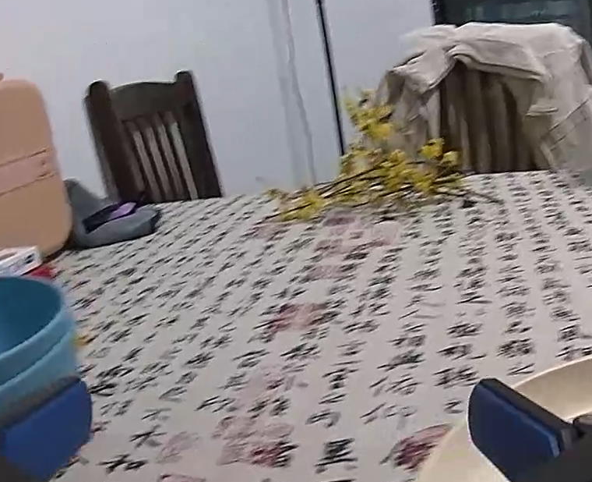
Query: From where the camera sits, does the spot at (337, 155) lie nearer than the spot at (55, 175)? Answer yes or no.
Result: no
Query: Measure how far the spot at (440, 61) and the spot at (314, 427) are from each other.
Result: around 125.3 centimetres
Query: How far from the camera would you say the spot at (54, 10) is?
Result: around 100.7 centimetres
